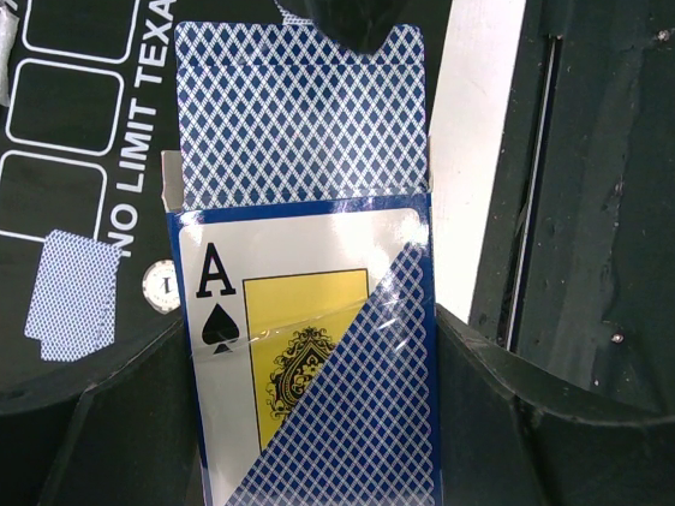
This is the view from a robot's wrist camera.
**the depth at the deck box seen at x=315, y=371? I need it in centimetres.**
12.1 centimetres

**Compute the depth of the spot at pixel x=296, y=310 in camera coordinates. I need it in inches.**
4.7 inches

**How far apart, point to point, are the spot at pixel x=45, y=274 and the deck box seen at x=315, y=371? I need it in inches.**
14.2 inches

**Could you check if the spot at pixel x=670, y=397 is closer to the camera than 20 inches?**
yes

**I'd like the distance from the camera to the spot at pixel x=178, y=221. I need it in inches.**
4.5 inches

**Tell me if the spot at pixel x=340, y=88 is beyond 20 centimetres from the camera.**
no

